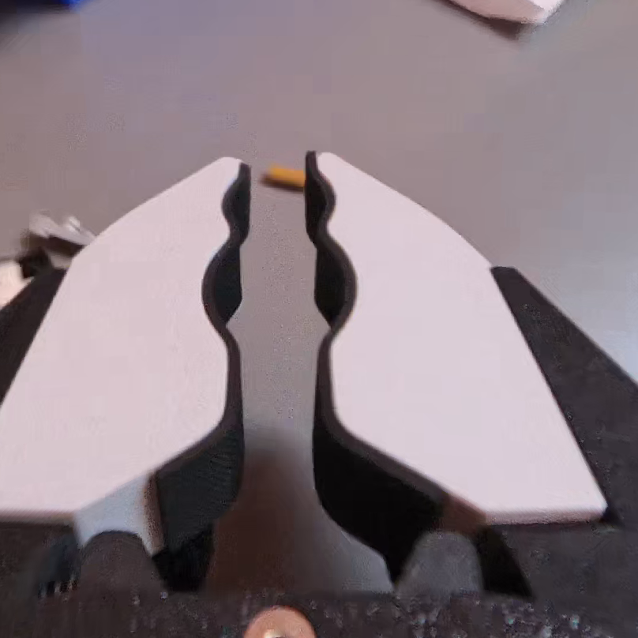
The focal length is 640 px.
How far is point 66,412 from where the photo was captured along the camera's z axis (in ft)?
0.24

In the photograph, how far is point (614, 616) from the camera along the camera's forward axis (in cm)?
6.3

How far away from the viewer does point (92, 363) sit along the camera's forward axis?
0.08m

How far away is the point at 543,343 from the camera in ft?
0.28

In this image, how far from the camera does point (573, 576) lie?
0.07 m

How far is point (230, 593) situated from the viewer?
0.528 feet

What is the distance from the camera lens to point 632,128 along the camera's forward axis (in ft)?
0.69

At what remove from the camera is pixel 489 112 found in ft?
0.70
